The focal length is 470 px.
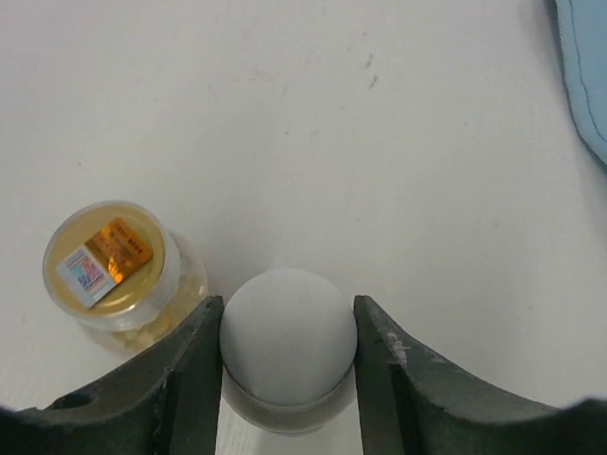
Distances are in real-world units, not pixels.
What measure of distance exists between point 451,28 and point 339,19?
0.072 m

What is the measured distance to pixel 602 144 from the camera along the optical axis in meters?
0.259

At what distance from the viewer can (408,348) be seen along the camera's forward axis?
0.099 m

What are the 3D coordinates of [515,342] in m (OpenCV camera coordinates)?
(0.101, 0.055, 0.223)

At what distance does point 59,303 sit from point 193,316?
1.72 inches

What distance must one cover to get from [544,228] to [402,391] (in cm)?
19.9

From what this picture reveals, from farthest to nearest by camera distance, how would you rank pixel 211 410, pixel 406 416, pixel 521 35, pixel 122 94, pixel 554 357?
pixel 521 35 > pixel 122 94 > pixel 554 357 > pixel 211 410 > pixel 406 416

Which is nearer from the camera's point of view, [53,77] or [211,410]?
[211,410]

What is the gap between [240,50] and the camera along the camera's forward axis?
298 mm

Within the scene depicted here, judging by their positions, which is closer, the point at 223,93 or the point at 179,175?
the point at 179,175

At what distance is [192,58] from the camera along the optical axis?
0.296m

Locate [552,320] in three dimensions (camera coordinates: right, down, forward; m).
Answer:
(0.121, 0.045, 0.227)

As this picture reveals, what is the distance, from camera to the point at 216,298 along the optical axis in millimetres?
141

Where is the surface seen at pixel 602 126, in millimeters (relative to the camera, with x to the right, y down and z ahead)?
(167, -57, 266)

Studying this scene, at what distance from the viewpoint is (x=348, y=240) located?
245mm

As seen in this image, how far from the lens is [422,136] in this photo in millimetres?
272

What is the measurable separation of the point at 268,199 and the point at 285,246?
0.095ft

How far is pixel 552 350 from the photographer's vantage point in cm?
22.1

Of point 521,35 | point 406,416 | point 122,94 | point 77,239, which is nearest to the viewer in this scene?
point 406,416

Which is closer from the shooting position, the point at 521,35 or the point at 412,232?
the point at 412,232

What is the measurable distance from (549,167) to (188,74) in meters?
0.217

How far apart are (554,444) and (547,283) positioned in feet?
0.719

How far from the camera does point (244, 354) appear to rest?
12.4cm
